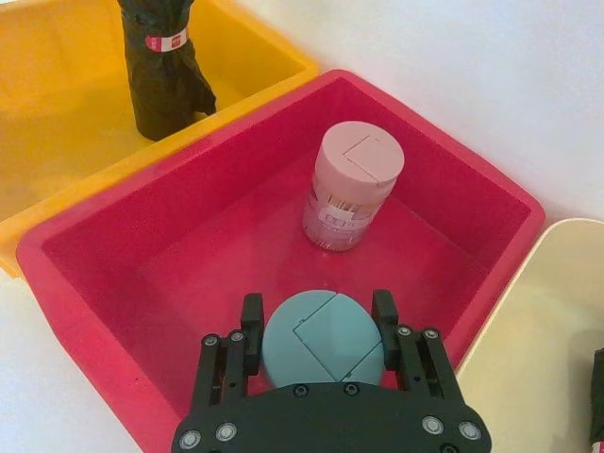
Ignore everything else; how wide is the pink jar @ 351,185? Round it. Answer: About 0.04 m
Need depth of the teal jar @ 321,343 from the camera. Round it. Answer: About 0.13 m
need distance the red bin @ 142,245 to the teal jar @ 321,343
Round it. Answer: About 0.14 m
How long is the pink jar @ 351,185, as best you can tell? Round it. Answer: About 0.09 m
